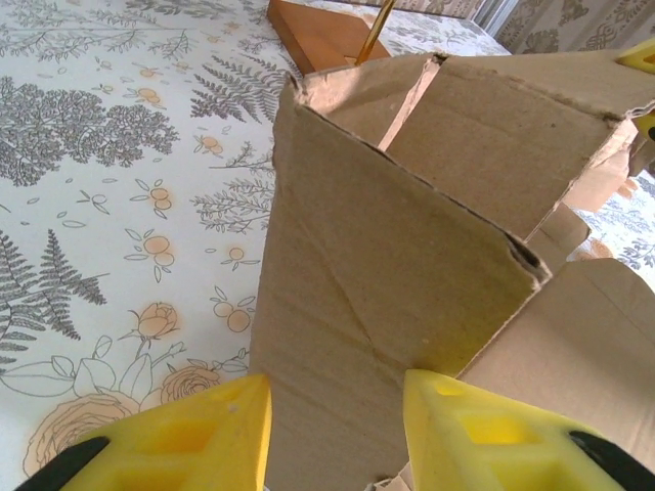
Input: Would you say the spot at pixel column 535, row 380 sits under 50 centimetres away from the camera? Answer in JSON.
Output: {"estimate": true}
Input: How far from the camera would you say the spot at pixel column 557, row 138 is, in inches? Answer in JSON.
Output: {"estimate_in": 3.5}
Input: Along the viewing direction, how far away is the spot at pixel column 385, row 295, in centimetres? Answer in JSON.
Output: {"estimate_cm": 8.4}
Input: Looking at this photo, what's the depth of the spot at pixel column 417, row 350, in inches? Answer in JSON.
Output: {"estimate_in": 3.5}
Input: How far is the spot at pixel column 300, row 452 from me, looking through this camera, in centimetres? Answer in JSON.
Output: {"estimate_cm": 13.0}
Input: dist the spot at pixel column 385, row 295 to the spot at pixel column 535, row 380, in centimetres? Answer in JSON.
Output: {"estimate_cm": 22.6}
